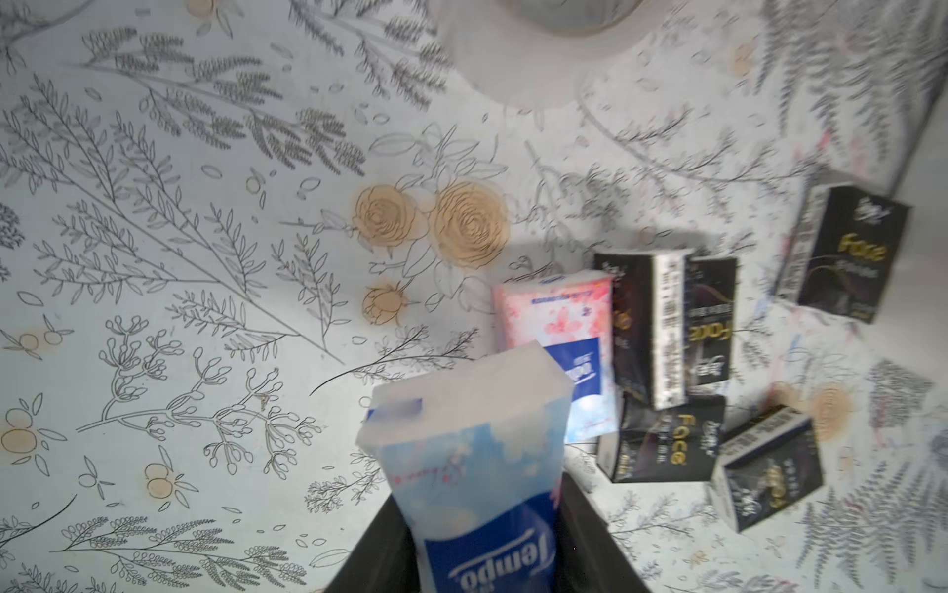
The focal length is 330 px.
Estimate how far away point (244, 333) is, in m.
0.156
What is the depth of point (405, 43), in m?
0.148
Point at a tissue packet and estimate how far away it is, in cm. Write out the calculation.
Pixel: (462, 451)
Endpoints: (380, 467), (562, 467)
Size in pixels = 562 - 380 = 182 px
True size ≈ 3.9 cm
Depth = focal length × true size / size in pixels = 330 × 3.9 / 182 = 7.1 cm
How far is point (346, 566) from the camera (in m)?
0.063
